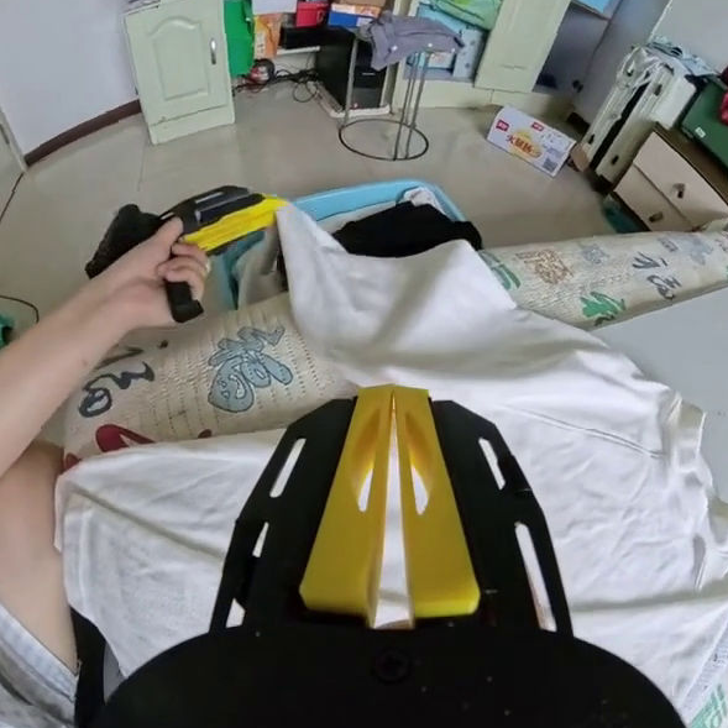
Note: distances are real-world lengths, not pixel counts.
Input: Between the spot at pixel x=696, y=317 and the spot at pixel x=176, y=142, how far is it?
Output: about 2.45 m
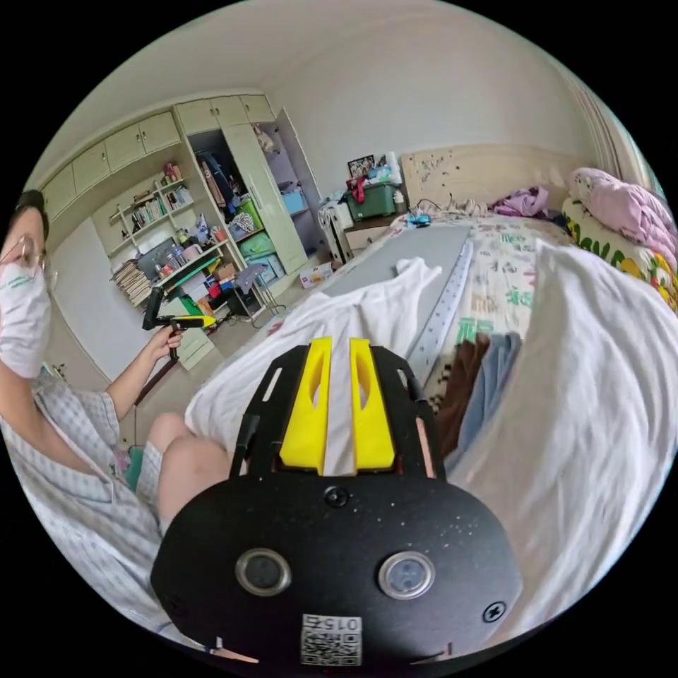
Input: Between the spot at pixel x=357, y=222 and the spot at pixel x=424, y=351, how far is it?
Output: about 2.49 m
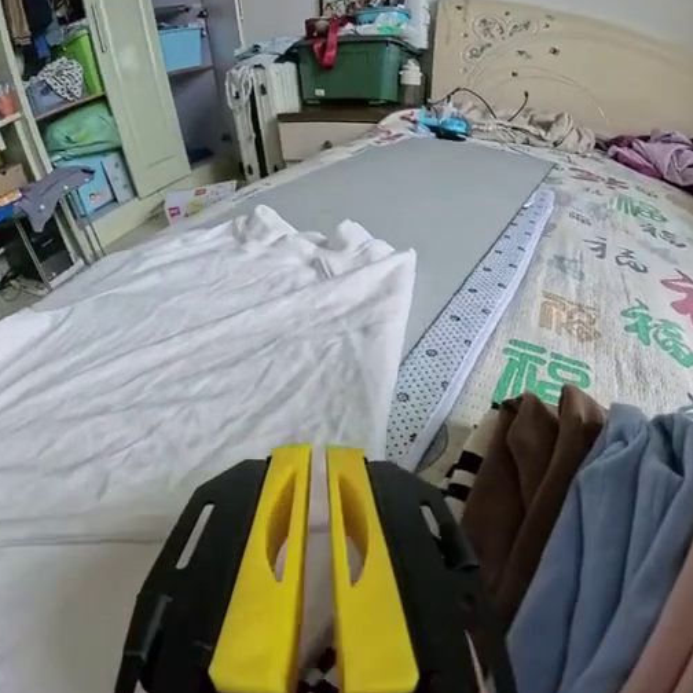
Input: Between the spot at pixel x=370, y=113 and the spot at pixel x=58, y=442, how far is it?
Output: about 2.21 m
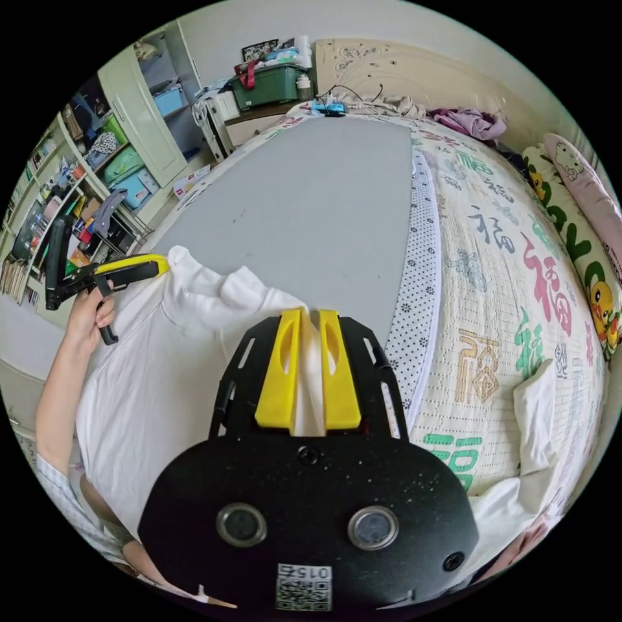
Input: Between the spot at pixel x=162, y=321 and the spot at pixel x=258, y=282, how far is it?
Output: about 0.18 m
